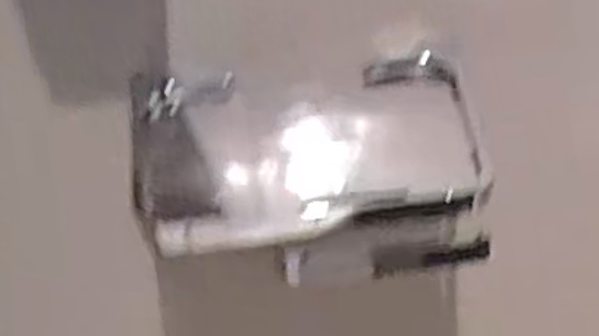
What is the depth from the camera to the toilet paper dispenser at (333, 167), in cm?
60.0
